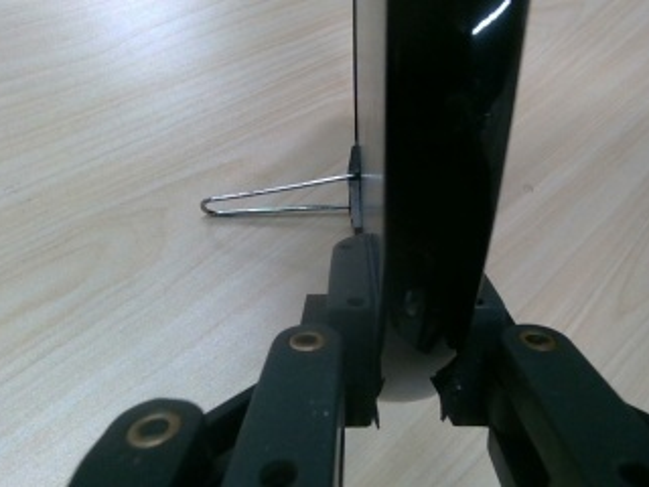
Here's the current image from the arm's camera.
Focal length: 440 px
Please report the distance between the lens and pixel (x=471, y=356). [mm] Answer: 76
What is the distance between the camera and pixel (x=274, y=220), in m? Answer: 0.215
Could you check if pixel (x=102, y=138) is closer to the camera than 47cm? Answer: yep
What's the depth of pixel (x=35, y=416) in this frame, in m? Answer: 0.163
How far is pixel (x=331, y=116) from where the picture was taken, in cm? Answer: 25.2
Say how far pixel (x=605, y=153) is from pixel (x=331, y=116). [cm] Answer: 17.9
